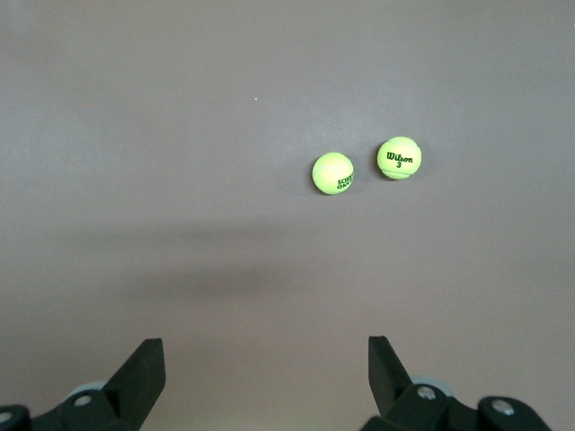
sideways and up-down TCP shift to the fuzzy yellow-green tennis ball @ 332,174:
right by 0.082 m / up by 0.081 m
fingertip plane to the fuzzy yellow-green tennis ball @ 332,174:
0.393 m
